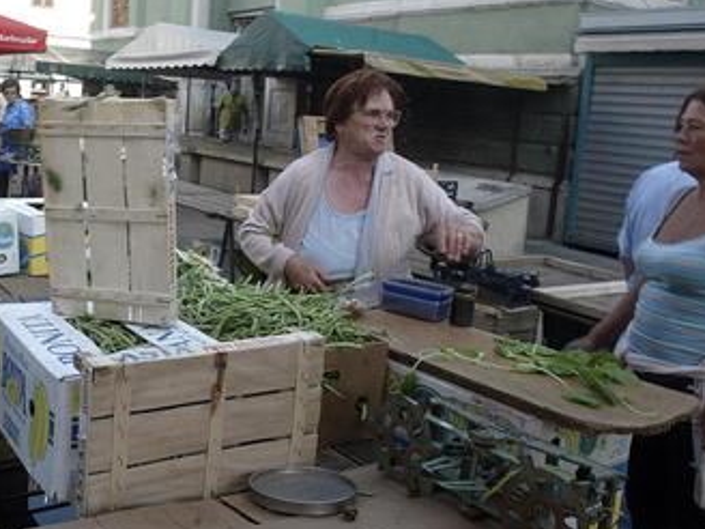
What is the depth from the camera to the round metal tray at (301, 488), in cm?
216.4
